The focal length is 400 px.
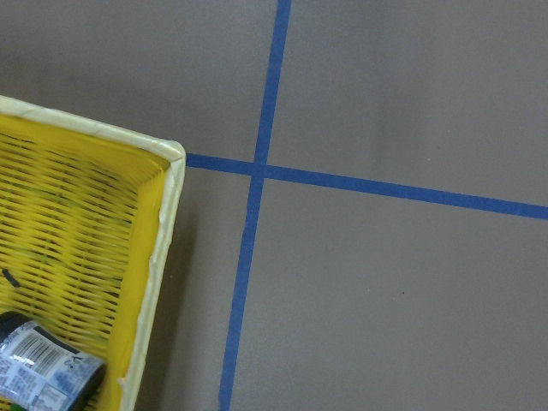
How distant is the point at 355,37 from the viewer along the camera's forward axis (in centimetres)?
30.0

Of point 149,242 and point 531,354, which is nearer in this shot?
point 149,242

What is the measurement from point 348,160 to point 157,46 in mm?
168

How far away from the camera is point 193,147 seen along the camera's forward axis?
299mm

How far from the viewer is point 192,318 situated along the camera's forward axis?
301 millimetres

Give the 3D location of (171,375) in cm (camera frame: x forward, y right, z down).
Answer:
(30.2, -7.8, 13.1)

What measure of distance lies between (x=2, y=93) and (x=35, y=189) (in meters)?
0.078

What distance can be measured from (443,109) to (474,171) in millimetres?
54

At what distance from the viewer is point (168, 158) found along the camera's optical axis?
0.224m

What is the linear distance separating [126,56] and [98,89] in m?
0.033

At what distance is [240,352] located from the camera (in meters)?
0.304

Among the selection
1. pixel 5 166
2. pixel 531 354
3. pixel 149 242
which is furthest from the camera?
pixel 531 354

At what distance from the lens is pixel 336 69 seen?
301 mm

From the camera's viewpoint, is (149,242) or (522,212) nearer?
(149,242)

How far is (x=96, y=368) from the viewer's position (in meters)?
0.265

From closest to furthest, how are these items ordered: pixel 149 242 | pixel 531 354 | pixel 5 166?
pixel 149 242 → pixel 5 166 → pixel 531 354

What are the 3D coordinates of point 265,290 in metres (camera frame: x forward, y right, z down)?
(0.303, -0.006, 0.066)

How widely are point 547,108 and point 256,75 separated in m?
0.227

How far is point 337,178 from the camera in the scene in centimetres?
30.2

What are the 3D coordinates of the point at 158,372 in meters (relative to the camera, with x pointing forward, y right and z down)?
(0.302, -0.088, 0.128)

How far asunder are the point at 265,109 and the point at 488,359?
0.261 metres

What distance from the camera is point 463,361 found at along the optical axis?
30.8cm
